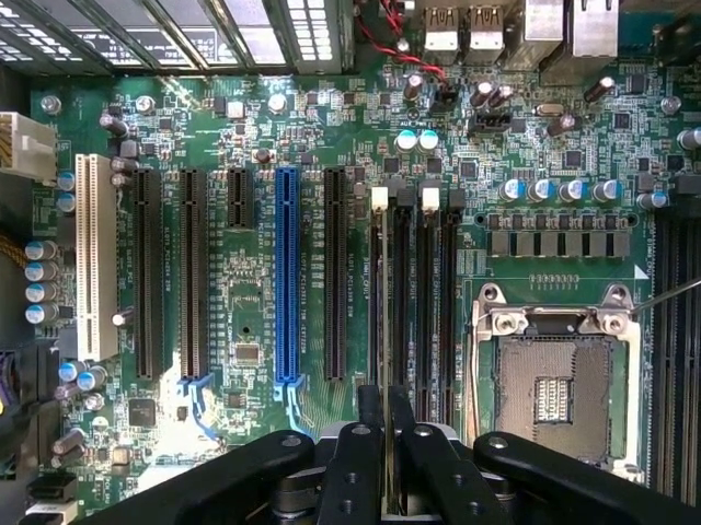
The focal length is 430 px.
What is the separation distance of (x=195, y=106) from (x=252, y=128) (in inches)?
1.07

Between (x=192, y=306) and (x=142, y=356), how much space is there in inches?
1.14

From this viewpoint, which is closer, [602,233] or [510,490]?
[510,490]

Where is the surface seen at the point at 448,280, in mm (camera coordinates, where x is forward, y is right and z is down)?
(186, 43, 6)

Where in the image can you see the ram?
(382, 329)

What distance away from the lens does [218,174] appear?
0.19 m

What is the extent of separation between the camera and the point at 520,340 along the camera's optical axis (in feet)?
0.61

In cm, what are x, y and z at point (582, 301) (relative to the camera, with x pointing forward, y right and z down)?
(18.8, 10.2, 1.5)

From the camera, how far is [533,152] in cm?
18.7

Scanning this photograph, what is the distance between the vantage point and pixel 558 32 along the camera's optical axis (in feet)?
0.52

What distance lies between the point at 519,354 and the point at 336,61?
0.15m

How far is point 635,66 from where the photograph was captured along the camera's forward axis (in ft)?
0.61

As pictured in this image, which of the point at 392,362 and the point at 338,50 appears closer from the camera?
the point at 338,50

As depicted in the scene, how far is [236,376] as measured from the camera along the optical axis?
19.2 centimetres

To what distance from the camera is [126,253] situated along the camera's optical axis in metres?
0.19

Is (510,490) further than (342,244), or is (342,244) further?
(342,244)

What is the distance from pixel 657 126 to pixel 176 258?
219 millimetres

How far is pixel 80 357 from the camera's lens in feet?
0.58
